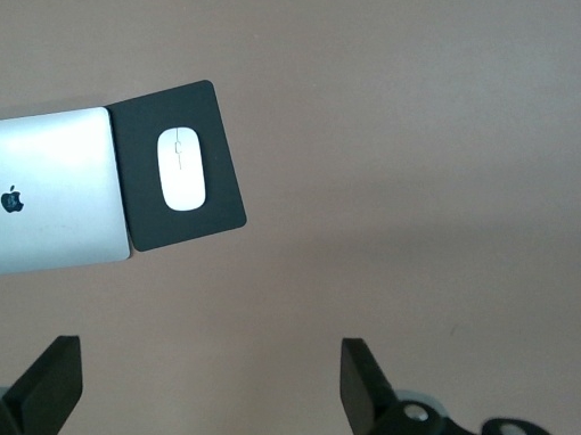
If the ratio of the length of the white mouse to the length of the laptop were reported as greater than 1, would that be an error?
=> Yes.
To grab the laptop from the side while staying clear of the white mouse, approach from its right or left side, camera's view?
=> Left.
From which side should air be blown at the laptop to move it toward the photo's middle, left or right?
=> Left.
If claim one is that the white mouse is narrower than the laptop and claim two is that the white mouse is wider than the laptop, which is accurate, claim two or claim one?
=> Claim one.
